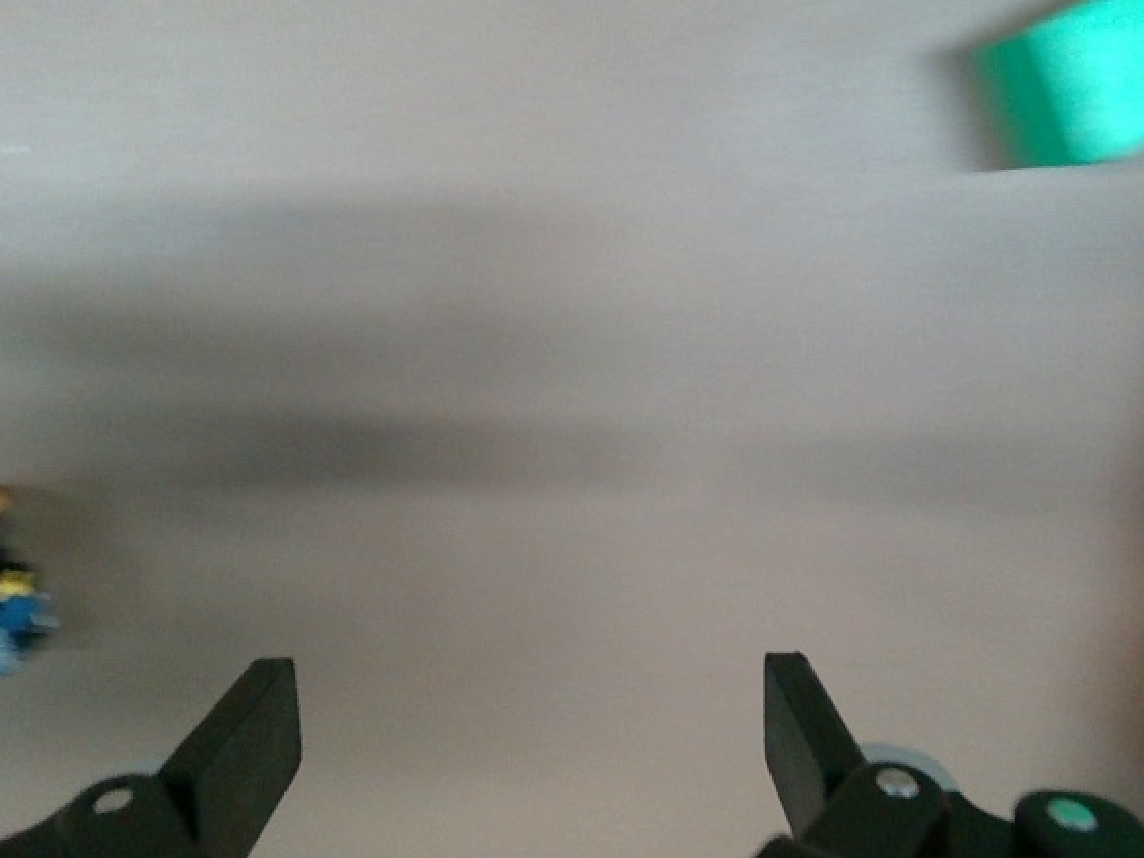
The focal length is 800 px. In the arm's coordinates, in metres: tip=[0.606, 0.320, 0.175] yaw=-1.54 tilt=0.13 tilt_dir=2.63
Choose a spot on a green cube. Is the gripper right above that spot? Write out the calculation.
Green cube: pixel (1126, 68)
Where the gripper would land: (583, 422)
Error right in the image ≈ 0.178 m
Error up in the image ≈ 0.133 m
Image right, in the arm's axes = (cos(yaw), sin(yaw)) = (cos(-1.54), sin(-1.54)) = (0.031, -1.000)
Image up, in the arm's axes = (-sin(yaw), cos(yaw)) = (1.000, 0.031)
Move = error right × image right + error up × image up = 0.178 × (0.031, -1.000) + 0.133 × (1.000, 0.031) = (0.139, -0.174) m
New position = tip + move = (0.606, 0.320) + (0.139, -0.174) = (0.745, 0.146) m
Length of the move = √(0.139² + (-0.174)²) = 0.223 m
Lined up (within 0.02 m)? 0.223 ≥ 0.02, so no
